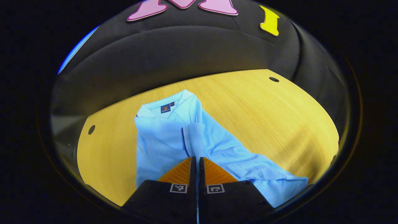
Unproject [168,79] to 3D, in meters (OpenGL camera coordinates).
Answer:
(-0.113, 0.145, -0.341)

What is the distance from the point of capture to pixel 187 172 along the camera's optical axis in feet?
0.315

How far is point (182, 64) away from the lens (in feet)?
1.009

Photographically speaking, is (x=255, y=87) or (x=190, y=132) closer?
(x=190, y=132)

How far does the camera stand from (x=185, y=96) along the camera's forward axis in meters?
0.274

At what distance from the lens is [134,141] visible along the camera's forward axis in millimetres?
188

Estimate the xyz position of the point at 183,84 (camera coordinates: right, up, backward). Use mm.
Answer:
(-53, 125, -351)

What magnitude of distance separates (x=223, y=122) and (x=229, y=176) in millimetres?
136

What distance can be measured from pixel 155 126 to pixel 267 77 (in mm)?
504

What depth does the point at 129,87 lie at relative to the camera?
298 mm

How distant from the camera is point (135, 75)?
0.885 feet

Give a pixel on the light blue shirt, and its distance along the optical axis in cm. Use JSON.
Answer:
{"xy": [162, 140], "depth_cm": 18.1}

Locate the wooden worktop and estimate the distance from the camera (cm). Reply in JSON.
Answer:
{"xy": [264, 108], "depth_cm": 22.2}

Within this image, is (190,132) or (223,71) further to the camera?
(223,71)

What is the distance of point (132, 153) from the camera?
0.164 metres

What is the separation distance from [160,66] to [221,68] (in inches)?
9.69

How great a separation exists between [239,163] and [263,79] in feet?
1.351

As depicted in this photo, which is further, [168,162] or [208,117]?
[208,117]

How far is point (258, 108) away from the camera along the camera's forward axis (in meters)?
0.227
